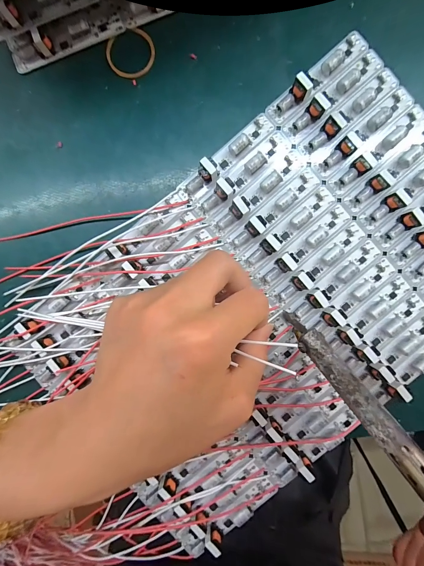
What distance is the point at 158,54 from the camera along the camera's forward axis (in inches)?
7.06

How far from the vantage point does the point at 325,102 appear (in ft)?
0.542

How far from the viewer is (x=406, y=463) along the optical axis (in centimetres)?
11.7

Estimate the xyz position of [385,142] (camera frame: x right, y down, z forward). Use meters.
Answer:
(0.109, -0.089, 0.175)

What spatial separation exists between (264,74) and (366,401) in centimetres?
19.9

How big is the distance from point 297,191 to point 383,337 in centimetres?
11.0

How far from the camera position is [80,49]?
17.8cm

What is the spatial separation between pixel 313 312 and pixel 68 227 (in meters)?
0.170

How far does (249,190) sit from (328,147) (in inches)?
2.27

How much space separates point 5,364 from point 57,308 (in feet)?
0.173

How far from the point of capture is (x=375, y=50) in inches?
6.94

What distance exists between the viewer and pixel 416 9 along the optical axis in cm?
17.7

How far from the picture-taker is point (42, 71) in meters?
0.181

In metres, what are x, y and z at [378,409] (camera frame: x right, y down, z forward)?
(0.077, 0.058, 0.128)

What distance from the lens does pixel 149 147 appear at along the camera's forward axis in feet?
0.602

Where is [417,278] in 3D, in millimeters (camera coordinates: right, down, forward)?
(133, -3, 179)

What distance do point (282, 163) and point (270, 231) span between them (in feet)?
0.145

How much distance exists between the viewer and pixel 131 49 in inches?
7.03
